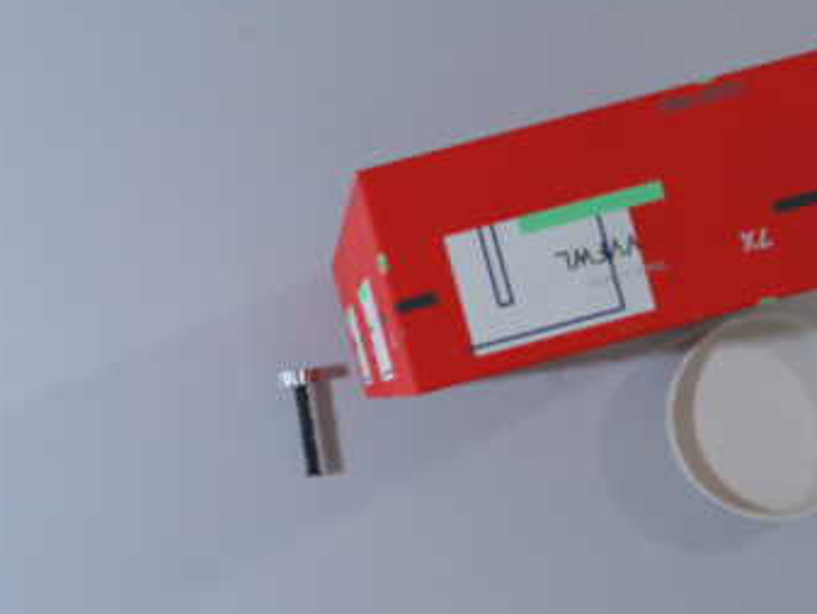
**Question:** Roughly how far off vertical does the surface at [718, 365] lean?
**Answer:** About 90 deg

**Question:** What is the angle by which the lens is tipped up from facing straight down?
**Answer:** About 7 deg

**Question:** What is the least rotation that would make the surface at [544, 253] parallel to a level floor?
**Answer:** About 0 deg

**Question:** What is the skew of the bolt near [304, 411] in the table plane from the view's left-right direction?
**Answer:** About 81 deg

